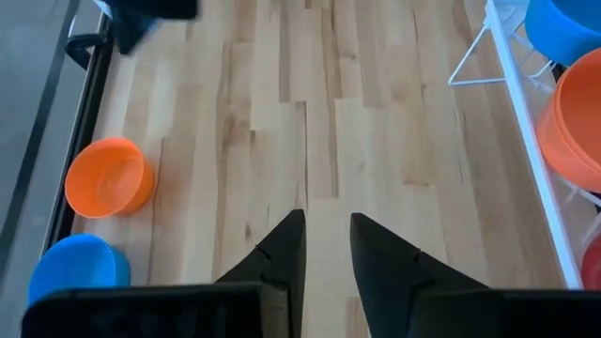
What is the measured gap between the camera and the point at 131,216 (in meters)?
0.45

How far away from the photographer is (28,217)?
147.8cm

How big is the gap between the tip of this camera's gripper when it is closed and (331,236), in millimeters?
306

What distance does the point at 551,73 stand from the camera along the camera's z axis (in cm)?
43.1

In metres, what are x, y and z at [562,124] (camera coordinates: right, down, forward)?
(0.194, -0.036, 0.225)

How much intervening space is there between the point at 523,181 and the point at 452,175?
3.53 inches

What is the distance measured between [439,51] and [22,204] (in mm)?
1954

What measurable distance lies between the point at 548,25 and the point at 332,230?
307 mm

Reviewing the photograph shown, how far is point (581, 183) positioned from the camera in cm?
23.0

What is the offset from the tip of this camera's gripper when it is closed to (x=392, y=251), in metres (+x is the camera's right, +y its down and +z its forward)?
(0.012, 0.001, -0.035)

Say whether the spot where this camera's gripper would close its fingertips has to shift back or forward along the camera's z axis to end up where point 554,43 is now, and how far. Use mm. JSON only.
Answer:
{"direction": "forward", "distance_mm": 158}

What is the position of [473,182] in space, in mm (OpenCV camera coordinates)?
(229, 14, 405)

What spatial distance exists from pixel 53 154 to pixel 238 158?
1.65 meters

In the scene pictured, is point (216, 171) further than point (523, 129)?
Yes

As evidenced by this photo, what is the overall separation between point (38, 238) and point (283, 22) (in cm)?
163.6

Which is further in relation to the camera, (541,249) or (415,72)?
(415,72)

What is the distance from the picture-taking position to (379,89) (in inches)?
18.33

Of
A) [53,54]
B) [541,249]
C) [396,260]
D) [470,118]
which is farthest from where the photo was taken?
[53,54]

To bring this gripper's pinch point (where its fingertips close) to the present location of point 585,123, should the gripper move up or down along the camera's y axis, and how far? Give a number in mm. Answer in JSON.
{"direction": "up", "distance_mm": 55}

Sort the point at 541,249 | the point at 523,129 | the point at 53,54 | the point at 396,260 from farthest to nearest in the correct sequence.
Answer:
the point at 53,54 → the point at 541,249 → the point at 523,129 → the point at 396,260

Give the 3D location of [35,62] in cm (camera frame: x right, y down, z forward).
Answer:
(-159.8, -65.3, 179.4)

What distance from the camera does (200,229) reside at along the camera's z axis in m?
0.43

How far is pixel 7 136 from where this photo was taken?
1.65 metres

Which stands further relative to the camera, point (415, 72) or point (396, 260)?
point (415, 72)

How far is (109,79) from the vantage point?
538 mm

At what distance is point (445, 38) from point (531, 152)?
28.7 centimetres

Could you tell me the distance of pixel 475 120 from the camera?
431mm
